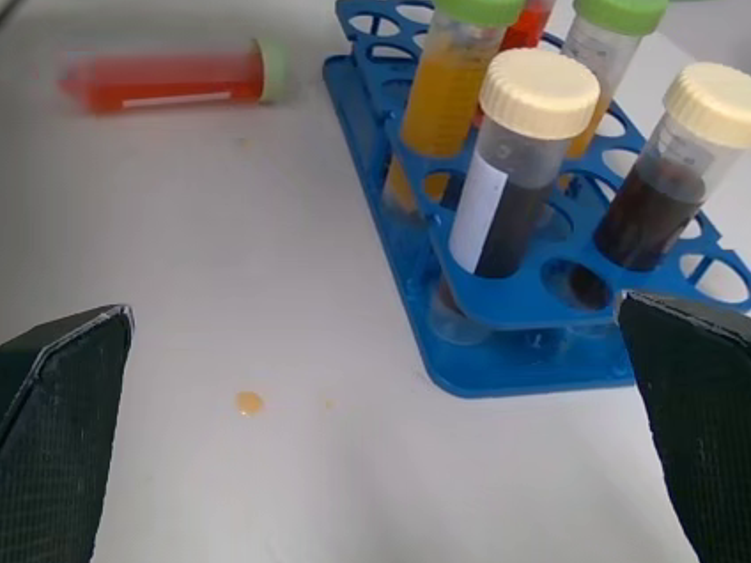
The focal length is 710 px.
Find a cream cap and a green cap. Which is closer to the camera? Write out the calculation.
Cream cap: at (541, 92), depth ~ 20.1 cm
Green cap: at (619, 2), depth ~ 26.4 cm
Comparison: 20.1 < 26.4
Answer: cream cap
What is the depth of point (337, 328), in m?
0.283
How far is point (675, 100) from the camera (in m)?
0.229
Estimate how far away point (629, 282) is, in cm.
26.2
